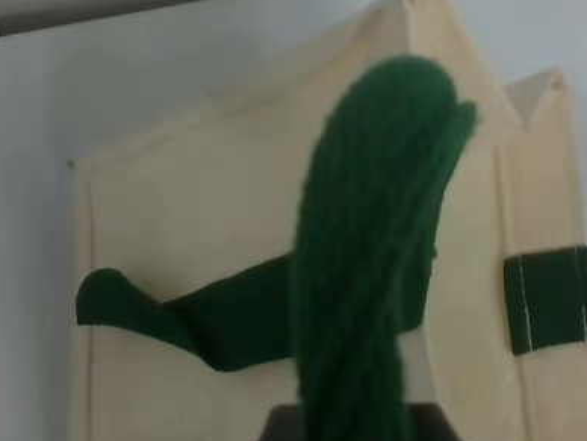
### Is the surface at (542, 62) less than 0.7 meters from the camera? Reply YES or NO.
YES

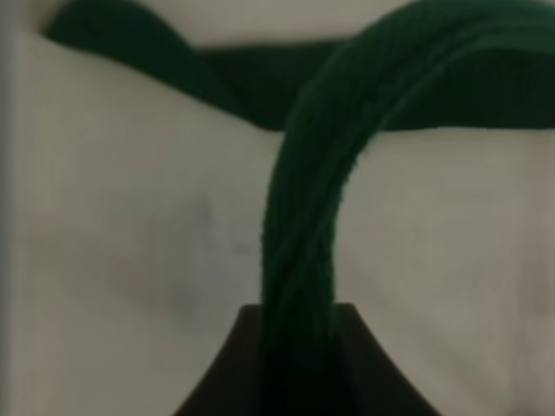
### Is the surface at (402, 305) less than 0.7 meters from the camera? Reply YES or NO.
YES

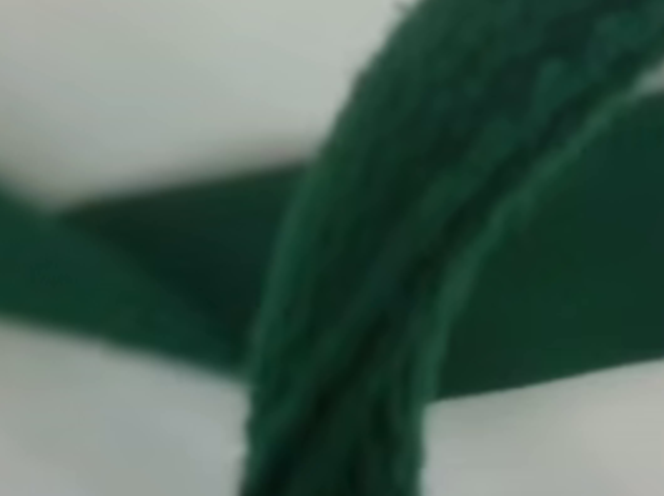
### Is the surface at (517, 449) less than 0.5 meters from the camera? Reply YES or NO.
YES

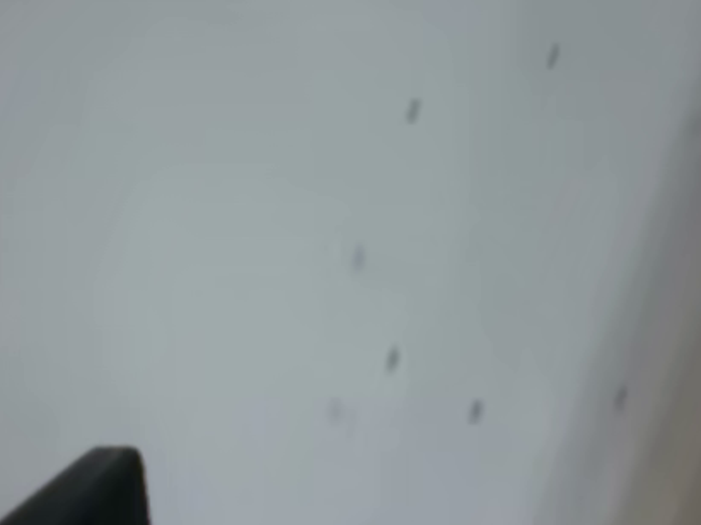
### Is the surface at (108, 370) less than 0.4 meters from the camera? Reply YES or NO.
YES

